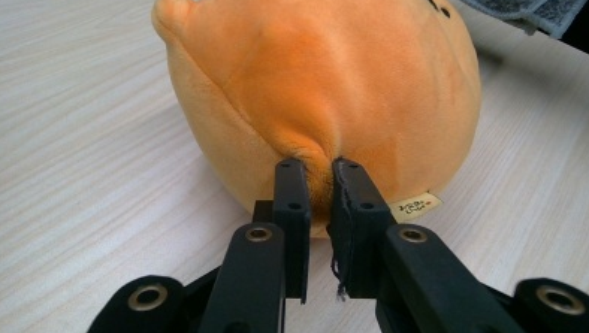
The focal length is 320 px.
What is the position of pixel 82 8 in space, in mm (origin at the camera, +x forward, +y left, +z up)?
(268, 179, 134)

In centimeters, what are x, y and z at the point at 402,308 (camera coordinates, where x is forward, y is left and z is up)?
(6.9, -2.3, -3.0)

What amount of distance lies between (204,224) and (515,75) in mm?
299

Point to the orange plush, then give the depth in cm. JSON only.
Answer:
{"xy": [323, 85], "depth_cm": 9.4}

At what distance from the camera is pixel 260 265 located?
6.2 centimetres

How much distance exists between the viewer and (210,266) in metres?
0.15

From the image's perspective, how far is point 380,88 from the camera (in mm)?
97

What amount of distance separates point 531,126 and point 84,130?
12.49 inches

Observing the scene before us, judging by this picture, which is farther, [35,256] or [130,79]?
[130,79]

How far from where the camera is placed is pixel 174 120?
0.21 metres

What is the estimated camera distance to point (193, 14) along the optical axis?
11.1 cm

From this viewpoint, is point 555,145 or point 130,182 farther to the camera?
point 555,145

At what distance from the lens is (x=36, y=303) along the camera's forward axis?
0.13m

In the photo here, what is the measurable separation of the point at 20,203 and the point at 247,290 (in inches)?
6.55

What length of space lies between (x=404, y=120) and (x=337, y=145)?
0.88 inches

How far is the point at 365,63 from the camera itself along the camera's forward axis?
96mm

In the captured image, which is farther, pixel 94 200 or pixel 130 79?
pixel 130 79

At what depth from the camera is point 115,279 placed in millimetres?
144
